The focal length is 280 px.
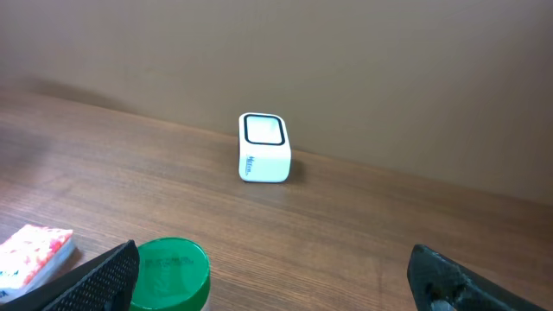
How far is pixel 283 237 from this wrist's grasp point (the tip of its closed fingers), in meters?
0.290

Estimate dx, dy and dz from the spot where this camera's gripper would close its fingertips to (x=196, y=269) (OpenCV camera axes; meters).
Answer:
(-0.058, 0.051, 0.115)

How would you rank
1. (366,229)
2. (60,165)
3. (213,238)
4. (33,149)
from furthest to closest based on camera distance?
(33,149)
(60,165)
(366,229)
(213,238)

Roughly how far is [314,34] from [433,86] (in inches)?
9.65

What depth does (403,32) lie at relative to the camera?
0.497 metres

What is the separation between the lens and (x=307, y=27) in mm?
532

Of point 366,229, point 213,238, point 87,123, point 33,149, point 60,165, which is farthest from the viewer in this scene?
point 87,123

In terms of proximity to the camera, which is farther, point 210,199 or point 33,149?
point 33,149

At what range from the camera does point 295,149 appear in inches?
25.22

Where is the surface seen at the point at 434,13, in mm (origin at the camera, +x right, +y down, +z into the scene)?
(275, -242, 475)

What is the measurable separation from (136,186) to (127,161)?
0.273 ft

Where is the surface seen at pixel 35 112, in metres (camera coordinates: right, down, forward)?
(-0.541, -0.096, 0.631)

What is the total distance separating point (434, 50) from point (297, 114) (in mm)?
278

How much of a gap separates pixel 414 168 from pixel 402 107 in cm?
14.0

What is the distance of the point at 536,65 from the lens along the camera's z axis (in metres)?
0.471

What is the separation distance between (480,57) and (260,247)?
49.3cm

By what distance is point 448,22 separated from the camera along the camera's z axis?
0.475m

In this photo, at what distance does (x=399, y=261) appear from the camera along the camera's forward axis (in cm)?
36.4

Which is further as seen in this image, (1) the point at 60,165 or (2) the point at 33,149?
(2) the point at 33,149

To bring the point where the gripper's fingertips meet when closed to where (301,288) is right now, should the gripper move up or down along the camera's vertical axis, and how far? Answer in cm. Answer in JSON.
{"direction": "down", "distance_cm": 11.1}

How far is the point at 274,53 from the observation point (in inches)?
22.32

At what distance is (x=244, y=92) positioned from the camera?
0.615 m

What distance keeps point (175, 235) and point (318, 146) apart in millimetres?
374

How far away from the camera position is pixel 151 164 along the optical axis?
49.7cm

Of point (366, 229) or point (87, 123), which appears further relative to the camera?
point (87, 123)

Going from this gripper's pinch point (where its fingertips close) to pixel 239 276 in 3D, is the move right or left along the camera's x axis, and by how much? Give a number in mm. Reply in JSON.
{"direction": "left", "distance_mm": 37}

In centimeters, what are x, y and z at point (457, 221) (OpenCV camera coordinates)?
(30.7, 11.2, 46.4)
